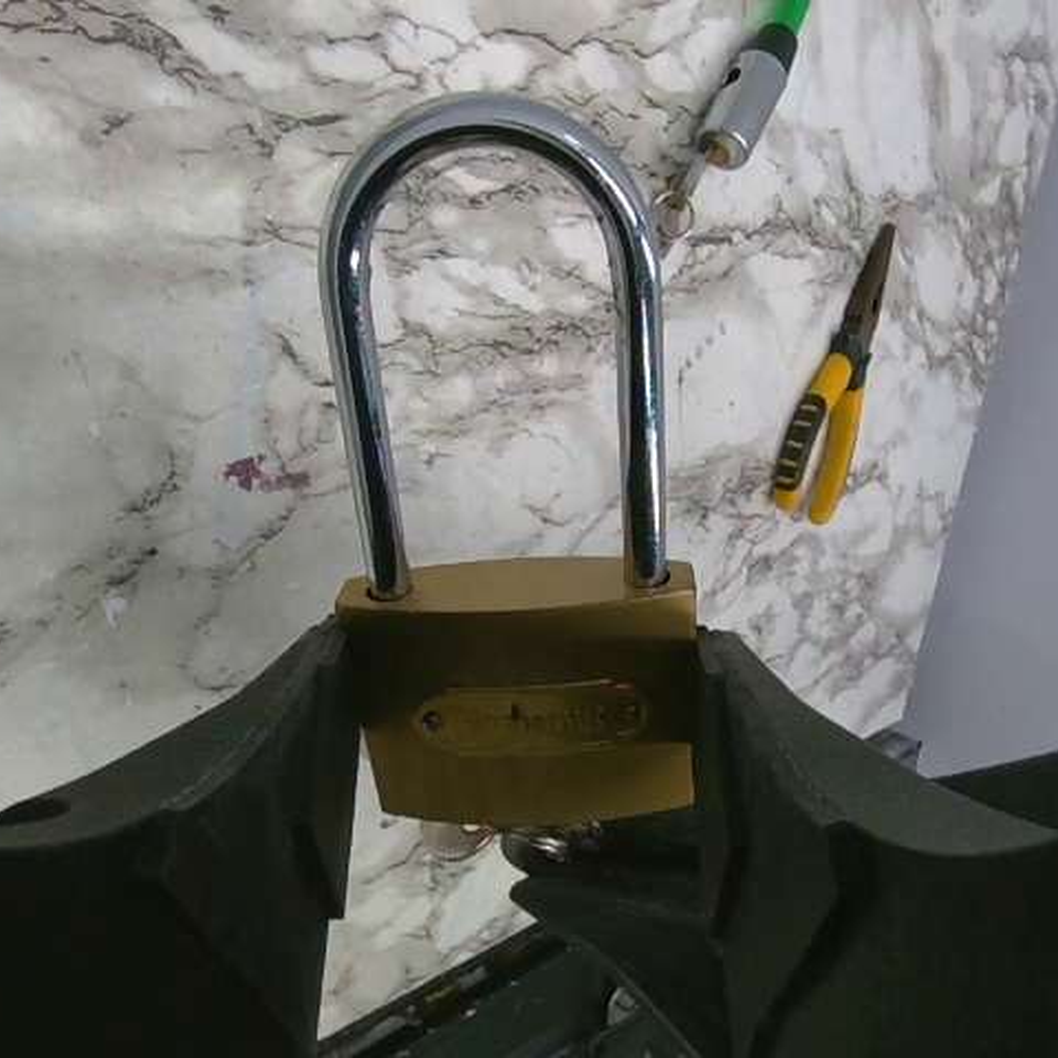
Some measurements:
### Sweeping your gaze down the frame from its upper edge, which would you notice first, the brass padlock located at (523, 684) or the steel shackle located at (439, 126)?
The steel shackle.

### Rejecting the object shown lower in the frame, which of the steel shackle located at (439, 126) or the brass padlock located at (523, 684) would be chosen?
The steel shackle.

